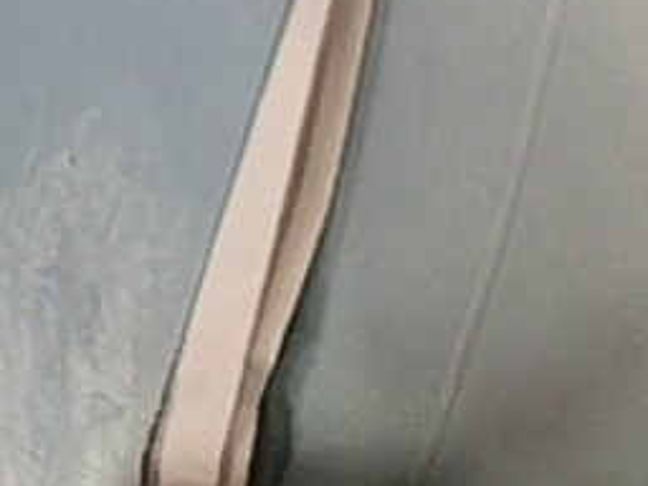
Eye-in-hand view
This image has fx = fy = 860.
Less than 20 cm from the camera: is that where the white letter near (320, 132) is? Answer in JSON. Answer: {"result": true}
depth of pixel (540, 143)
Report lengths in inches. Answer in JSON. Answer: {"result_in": 2.9}
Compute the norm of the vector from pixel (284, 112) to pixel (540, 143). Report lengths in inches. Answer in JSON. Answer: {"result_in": 1.0}
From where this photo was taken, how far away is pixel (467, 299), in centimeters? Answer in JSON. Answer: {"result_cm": 8.0}
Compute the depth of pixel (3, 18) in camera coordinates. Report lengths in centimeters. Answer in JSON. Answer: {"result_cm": 9.7}
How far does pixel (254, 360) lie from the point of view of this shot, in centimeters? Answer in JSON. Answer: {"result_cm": 9.0}
